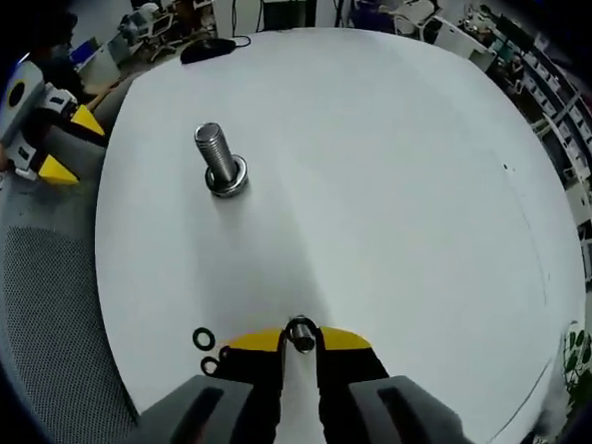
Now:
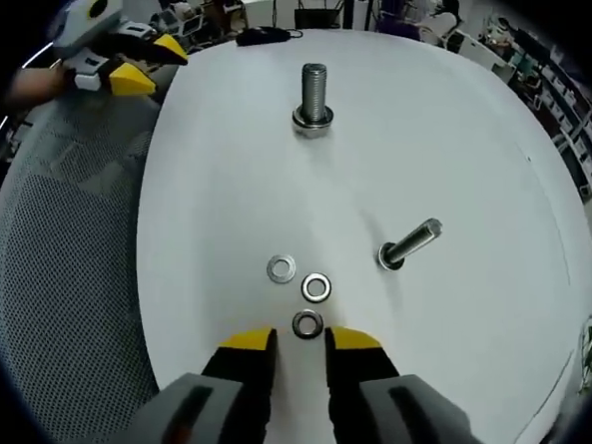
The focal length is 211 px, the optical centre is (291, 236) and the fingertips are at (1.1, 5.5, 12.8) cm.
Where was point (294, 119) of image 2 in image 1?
[206, 181]
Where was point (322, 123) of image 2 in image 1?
[233, 183]
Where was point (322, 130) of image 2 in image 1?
[237, 188]
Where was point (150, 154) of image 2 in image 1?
[97, 213]
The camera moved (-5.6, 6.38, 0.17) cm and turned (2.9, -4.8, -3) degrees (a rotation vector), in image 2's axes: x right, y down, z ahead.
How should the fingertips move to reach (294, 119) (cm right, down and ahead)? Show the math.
In image 1: (206, 181)
Lens distortion: too large to triangulate
Depth by eye ≈ 16.9 cm
Right of the camera ≈ 0.2 cm
Down from the camera ≈ -10.6 cm
From the fingertips = (right, down, depth) - fingertips = (0.2, -10.6, 16.9) - (1.1, 5.5, 12.8) = (-0.9, -16.1, 4.1) cm
Would closing now pinch that exact spot? no
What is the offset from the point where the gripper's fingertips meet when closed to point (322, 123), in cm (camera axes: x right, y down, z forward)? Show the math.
In image 1: (233, 183)
Lens distortion: too large to triangulate
Depth by eye ≈ 16.3 cm
Right of the camera ≈ 2.7 cm
Down from the camera ≈ -9.9 cm
From the fingertips = (right, down, depth) - fingertips = (2.7, -9.9, 16.3) - (1.1, 5.5, 12.8) = (1.6, -15.4, 3.5) cm
Would closing now pinch that exact spot? no
